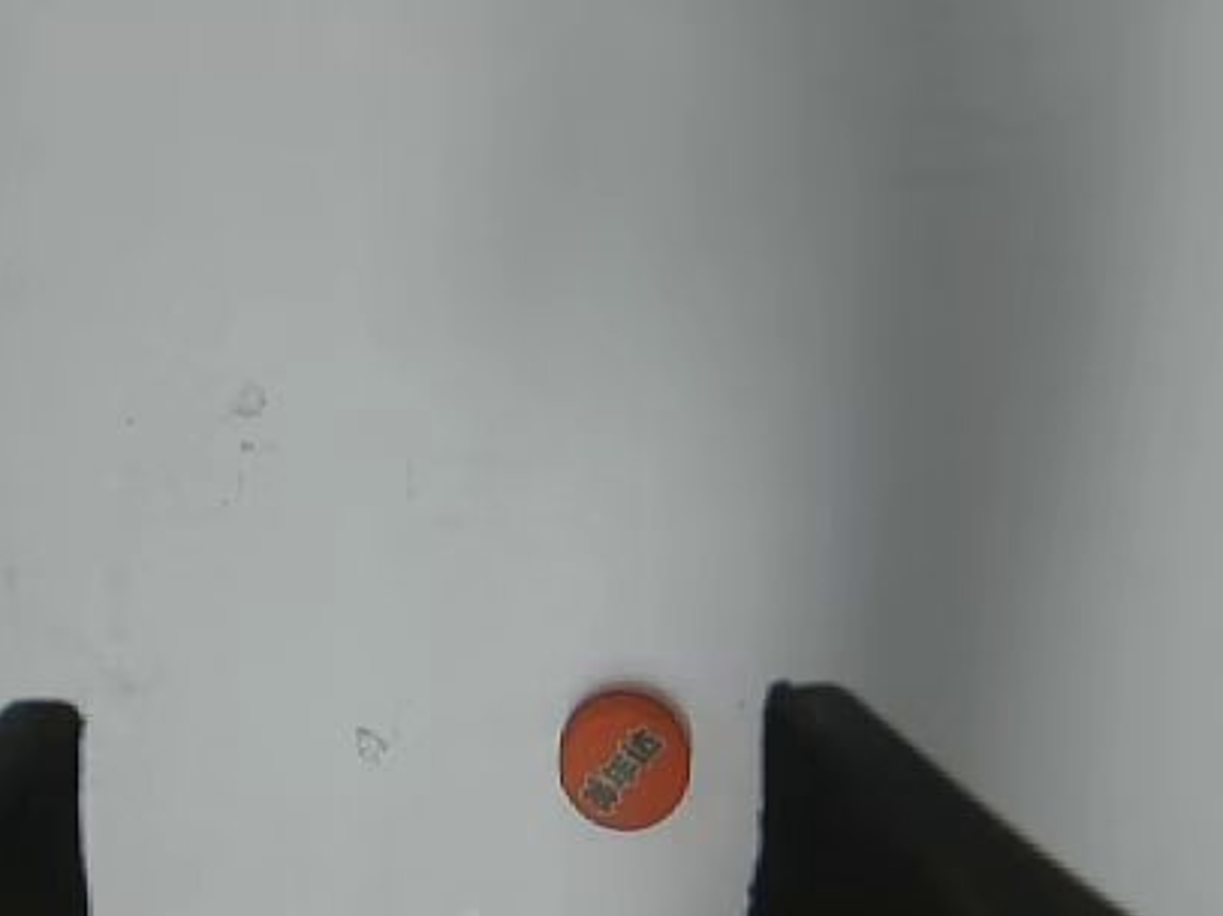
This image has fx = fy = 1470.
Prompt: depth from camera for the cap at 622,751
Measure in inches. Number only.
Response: 13.0

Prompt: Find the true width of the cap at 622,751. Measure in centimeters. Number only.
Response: 3.0

